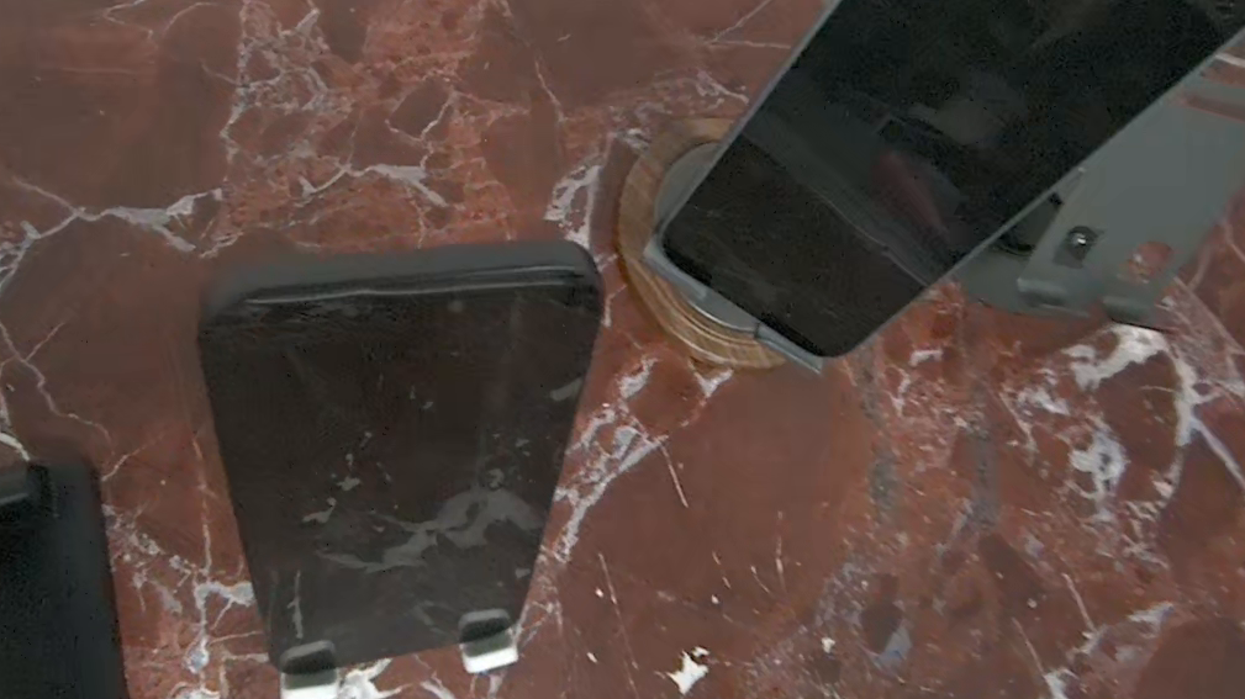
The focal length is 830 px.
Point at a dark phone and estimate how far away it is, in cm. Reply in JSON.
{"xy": [395, 372], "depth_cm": 15.1}
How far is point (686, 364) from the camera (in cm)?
30.4
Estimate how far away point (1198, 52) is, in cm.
17.8
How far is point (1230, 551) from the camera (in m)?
0.326
